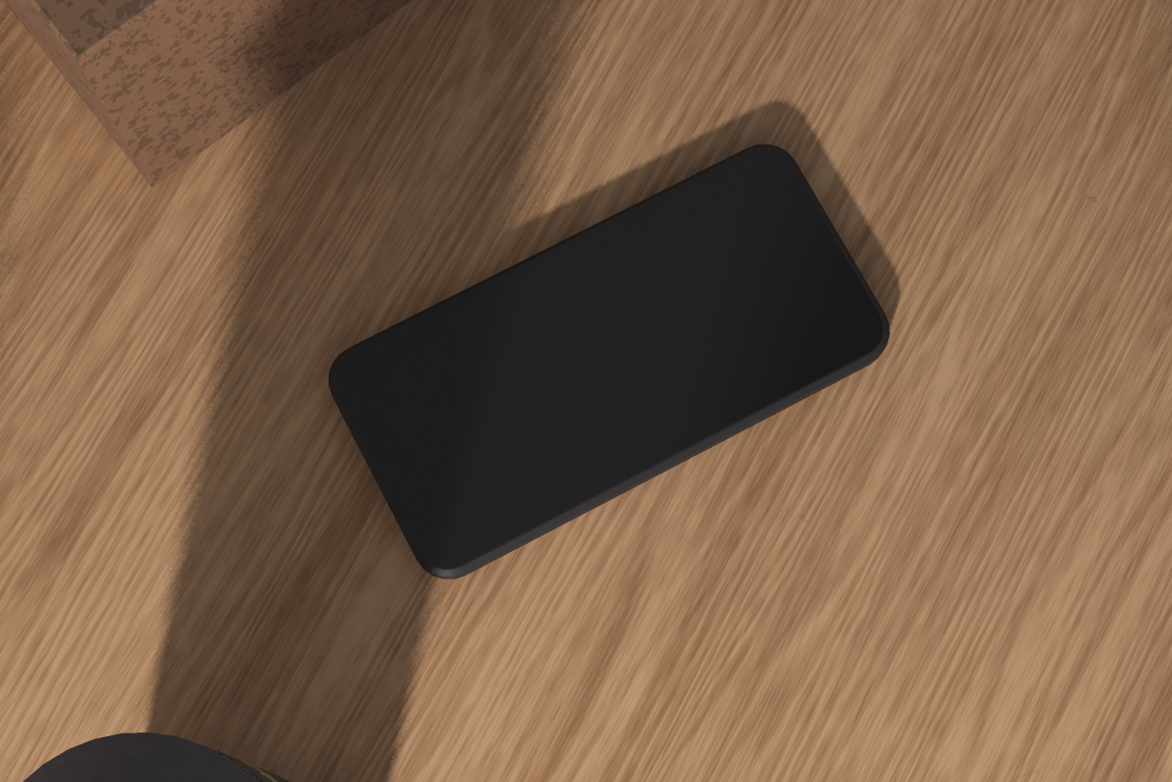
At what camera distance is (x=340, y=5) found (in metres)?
0.546

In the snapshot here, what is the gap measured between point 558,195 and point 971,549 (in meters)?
0.149

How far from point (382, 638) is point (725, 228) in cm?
14.5

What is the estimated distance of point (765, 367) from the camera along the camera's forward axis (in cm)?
54.2

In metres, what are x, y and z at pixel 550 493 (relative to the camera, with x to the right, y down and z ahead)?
(-0.009, 0.027, 0.533)

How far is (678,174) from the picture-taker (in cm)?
56.4

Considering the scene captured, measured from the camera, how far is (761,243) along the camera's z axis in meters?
0.551

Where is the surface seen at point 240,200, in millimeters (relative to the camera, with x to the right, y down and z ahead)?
(-96, -53, 561)

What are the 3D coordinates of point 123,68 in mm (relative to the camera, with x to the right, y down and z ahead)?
(-113, -79, 492)

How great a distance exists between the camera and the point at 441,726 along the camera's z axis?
1.726 ft

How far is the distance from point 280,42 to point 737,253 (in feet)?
0.445

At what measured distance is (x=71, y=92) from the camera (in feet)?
1.862

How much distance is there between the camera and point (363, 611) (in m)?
0.533

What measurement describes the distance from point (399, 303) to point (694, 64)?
10.9 cm

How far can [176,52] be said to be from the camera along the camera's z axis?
0.504 meters

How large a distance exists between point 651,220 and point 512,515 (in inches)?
3.55

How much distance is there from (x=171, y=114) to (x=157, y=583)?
12.4 centimetres

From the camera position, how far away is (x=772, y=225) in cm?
55.2
